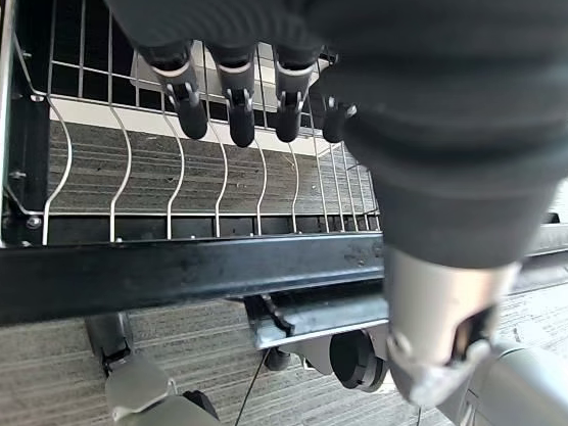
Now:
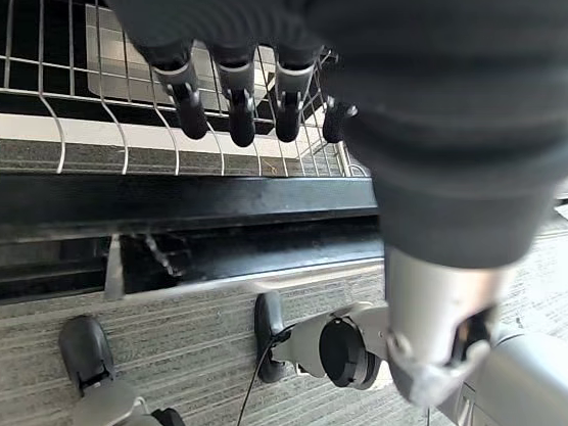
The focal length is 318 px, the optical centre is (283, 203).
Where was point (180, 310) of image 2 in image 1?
hidden
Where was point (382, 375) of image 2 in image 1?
[389, 379]
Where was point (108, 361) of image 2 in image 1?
[129, 338]
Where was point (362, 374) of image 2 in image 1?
[370, 377]
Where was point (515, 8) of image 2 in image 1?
on the gripper
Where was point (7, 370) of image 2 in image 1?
[36, 340]
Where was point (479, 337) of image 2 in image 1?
on the gripper
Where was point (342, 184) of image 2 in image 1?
hidden
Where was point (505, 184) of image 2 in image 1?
on the gripper
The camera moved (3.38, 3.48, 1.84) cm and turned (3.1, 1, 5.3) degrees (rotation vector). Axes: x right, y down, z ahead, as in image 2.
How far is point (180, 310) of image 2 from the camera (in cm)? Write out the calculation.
Same point in image 1: hidden, so can't triangulate
Estimated depth ≈ 66.3 cm
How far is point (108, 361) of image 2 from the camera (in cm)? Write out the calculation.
Same point in image 1: (129, 338)
Lens distortion: small
With the camera's turn undone = (129, 338) rotated by (-3.1, -1, -5.3) degrees = (132, 375)
Shift in x = 132 - 108 = 24 px
Pixels from centre = 132 - 283 = -151 px
Depth = (focal length * move right - pixels from centre * move ahead) / shift = (318 * 3.38 - (-151) * 1.84) / 24 = (1074.84 - (-277.84)) / 24 = 1352.68 / 24 = 56.4 cm
